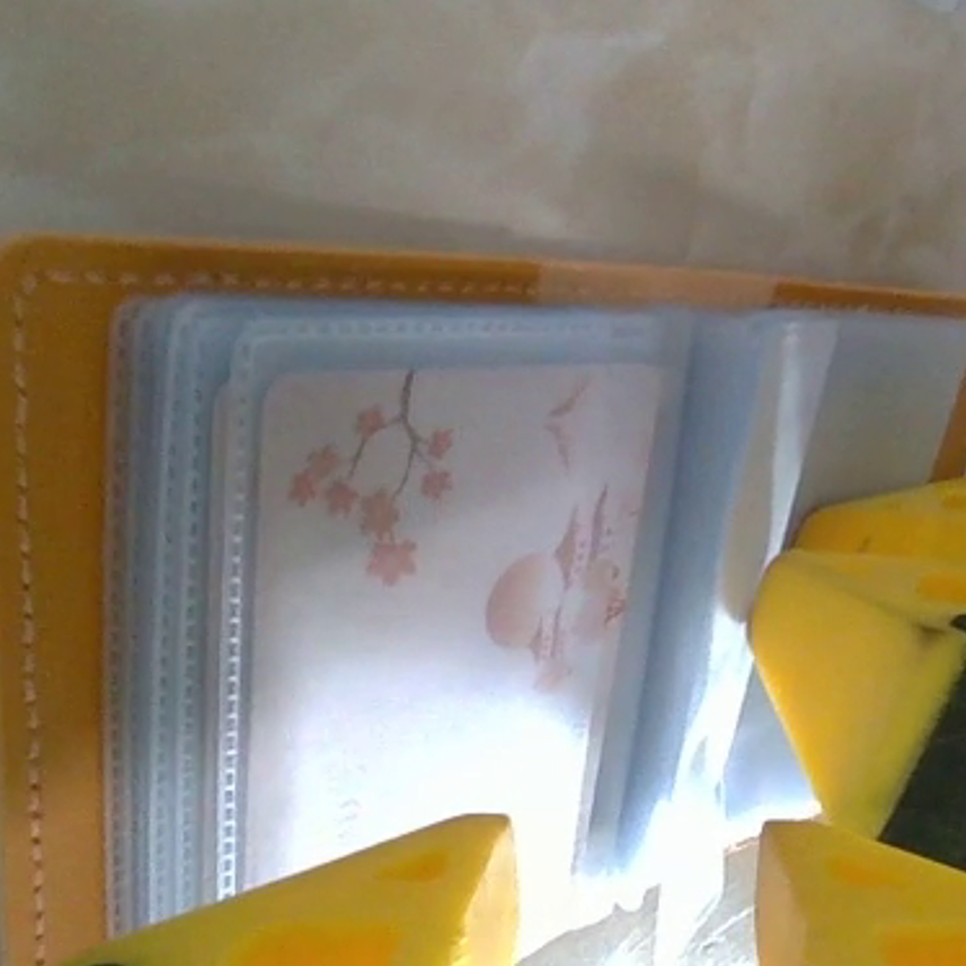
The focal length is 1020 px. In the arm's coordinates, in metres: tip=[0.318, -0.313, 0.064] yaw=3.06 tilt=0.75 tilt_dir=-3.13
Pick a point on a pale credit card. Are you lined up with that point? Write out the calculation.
Pale credit card: pixel (466, 621)
Where the gripper would land, going straight down: (416, 697)
Offset right in the image: about 0.007 m
Offset up in the image: about 0.007 m
Image right, in the arm's axes = (cos(yaw), sin(yaw)) = (cos(3.06), sin(3.06)) = (-0.997, 0.082)
Image up, in the arm's axes = (-sin(yaw), cos(yaw)) = (-0.082, -0.997)
Move = offset right * image right + offset up * image up = 0.007 * (-0.997, 0.082) + 0.007 * (-0.082, -0.997) = (-0.008, -0.006) m
Goal = tip + move = (0.318, -0.313) + (-0.008, -0.006) = (0.310, -0.319) m
Distance to move = sqrt((-0.008)^2 + (-0.006)^2) = 0.010 m
Lined up (within 0.02 m)? 0.010 < 0.02, so yes
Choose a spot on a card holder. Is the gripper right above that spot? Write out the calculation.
Card holder: pixel (40, 647)
Where the gripper would land, going straight down: (416, 697)
Offset right in the image: about -0.036 m
Offset up in the image: about 0.017 m
Image right, in the arm's axes = (cos(yaw), sin(yaw)) = (cos(3.06), sin(3.06)) = (-0.997, 0.082)
Image up, in the arm's axes = (-sin(yaw), cos(yaw)) = (-0.082, -0.997)
Move = offset right * image right + offset up * image up = -0.036 * (-0.997, 0.082) + 0.017 * (-0.082, -0.997) = (0.034, -0.020) m
Goal = tip + move = (0.318, -0.313) + (0.034, -0.020) = (0.352, -0.333) m
Distance to move = sqrt(0.034^2 + (-0.020)^2) = 0.039 m
Lined up (within 0.02 m)? 0.039 >= 0.02, so no
